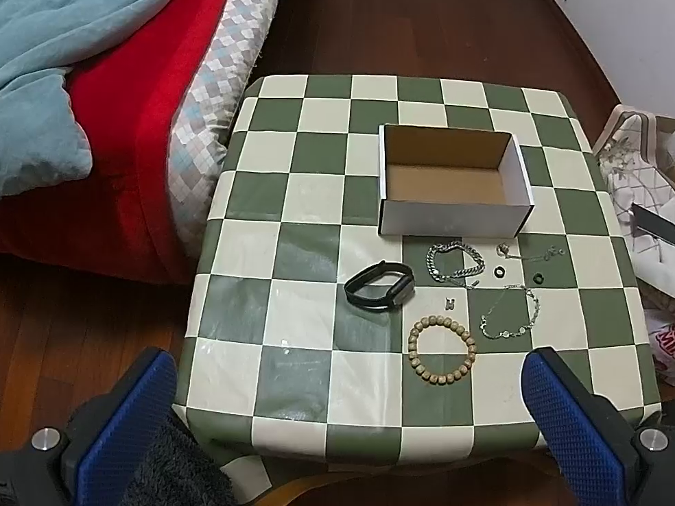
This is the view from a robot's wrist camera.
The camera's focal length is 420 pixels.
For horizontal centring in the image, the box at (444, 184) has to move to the left.
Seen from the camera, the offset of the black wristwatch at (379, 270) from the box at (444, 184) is 9.3cm left, 10.4cm down and 8.1cm back.
